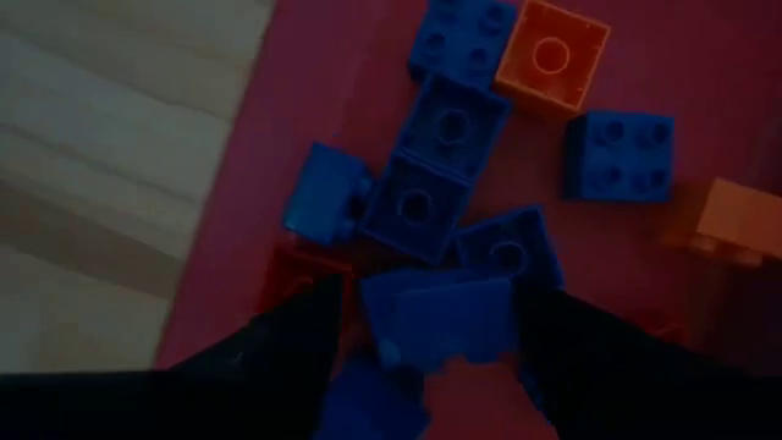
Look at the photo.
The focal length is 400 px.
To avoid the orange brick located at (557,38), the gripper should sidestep left.
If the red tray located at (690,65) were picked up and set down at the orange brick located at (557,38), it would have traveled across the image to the left.
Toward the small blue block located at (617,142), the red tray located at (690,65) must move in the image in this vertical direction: down.
